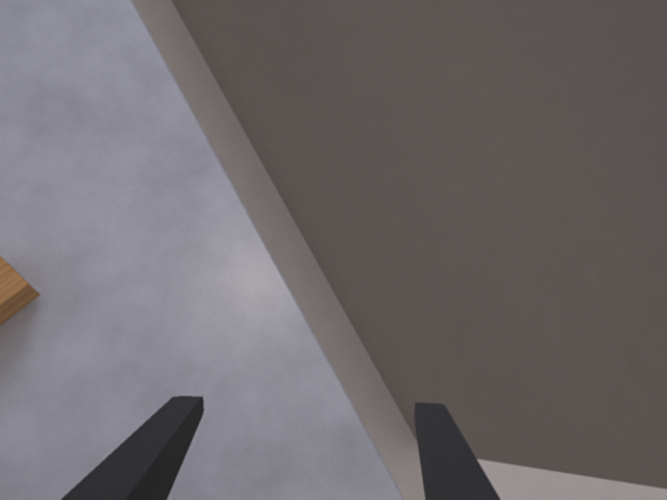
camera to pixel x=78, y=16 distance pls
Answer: Looks like 0.433 m.
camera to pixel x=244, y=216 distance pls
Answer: Looks like 0.423 m.
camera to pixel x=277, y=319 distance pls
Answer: Looks like 0.406 m.
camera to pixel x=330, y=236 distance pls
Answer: Looks like 1.102 m.
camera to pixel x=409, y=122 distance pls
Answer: Looks like 0.703 m.
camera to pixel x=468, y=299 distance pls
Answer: Looks like 0.761 m.
